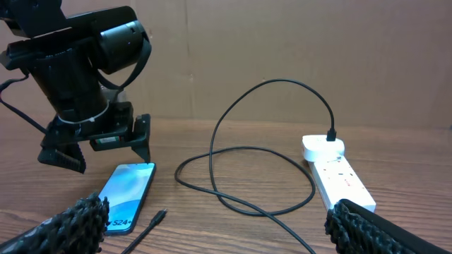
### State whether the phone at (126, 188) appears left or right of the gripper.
Left.

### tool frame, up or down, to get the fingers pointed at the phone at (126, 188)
Down.

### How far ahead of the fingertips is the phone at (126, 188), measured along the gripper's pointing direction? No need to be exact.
~223 mm.

